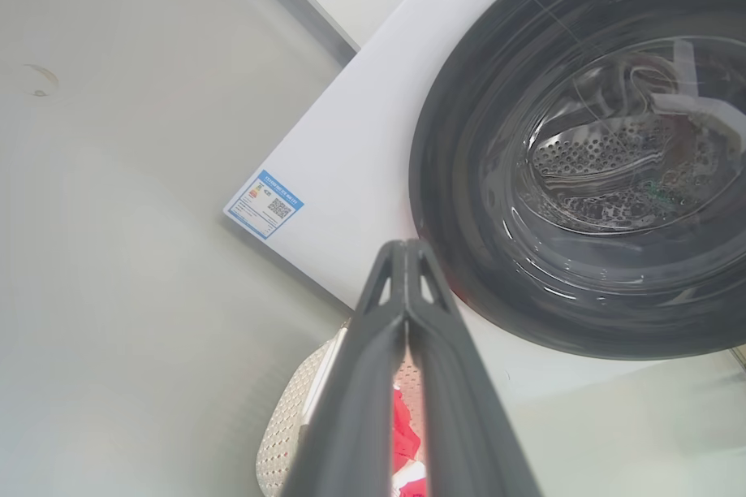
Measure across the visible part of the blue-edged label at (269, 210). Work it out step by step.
Physical size ≈ 6.8 cm
Opposite edges: (246, 189), (283, 223)
Apparent size = √((283 − 246)² + (223 − 189)²) = 50 px
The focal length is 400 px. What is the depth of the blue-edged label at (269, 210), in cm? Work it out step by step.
Distance = focal length × physical size / apparent size = 400 × 6.8 / 50 = 54.4 cm
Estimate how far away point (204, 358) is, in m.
0.485
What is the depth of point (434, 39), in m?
0.368
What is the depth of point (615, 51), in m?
0.339
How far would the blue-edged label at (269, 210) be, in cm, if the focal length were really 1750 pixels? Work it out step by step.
Distance = focal length × physical size / apparent size = 1750 × 6.8 / 50 = 238.0 cm
